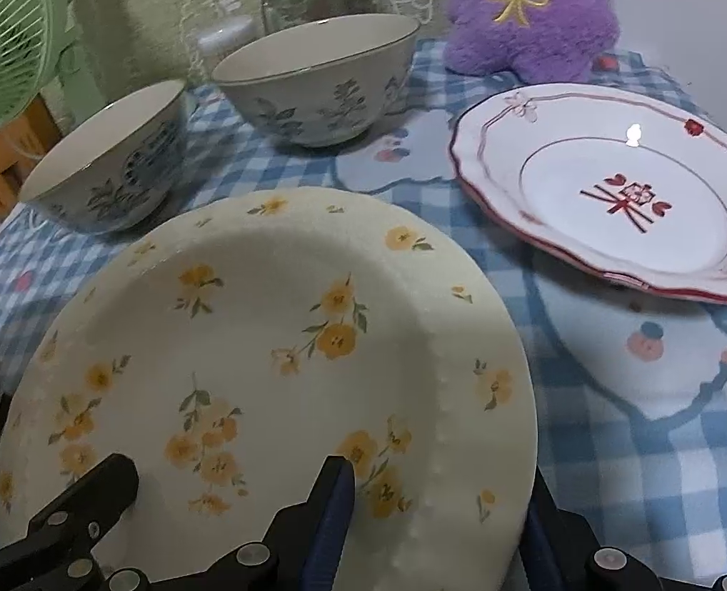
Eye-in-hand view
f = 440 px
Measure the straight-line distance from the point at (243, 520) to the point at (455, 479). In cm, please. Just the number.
7.4
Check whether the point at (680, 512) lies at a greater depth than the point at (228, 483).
no
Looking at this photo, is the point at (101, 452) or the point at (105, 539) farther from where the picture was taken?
point at (101, 452)
